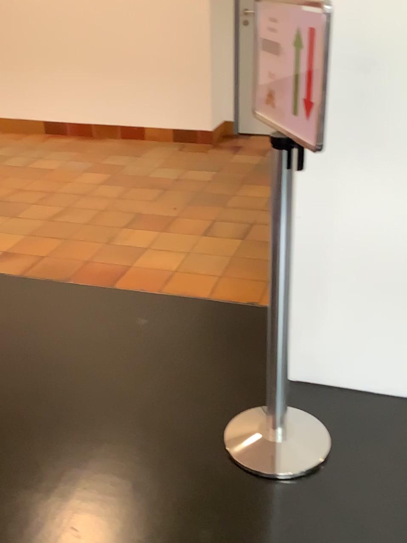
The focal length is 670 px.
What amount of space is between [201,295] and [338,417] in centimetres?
107

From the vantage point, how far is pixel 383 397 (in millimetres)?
2458

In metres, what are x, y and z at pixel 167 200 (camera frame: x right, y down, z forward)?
(-0.24, -0.47, 4.43)

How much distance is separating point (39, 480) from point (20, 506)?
11 cm

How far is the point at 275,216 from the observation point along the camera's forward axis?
6.17ft

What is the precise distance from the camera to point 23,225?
407cm

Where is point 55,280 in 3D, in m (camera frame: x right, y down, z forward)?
(-0.74, 0.04, 3.41)

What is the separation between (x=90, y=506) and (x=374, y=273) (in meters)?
1.18

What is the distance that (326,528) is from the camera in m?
1.90

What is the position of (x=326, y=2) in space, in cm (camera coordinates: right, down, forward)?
(36, -78, 196)

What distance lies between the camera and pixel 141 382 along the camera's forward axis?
2584 mm

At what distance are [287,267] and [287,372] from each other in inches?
22.7

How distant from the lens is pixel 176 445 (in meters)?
2.24

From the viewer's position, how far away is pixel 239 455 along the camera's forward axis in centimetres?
216

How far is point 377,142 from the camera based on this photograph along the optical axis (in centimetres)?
211

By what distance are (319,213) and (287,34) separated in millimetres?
710

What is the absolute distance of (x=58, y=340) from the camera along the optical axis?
9.43 feet
